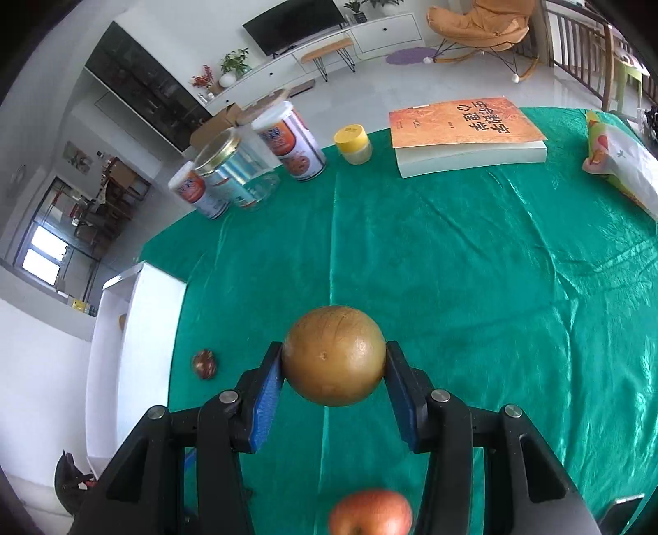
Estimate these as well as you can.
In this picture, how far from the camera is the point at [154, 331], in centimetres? 34 cm
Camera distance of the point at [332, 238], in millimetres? 314 mm
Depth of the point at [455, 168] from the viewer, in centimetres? 27 cm
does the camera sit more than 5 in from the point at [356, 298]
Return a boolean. true
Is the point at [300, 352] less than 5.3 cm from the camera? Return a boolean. false
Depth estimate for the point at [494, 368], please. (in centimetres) 18 cm
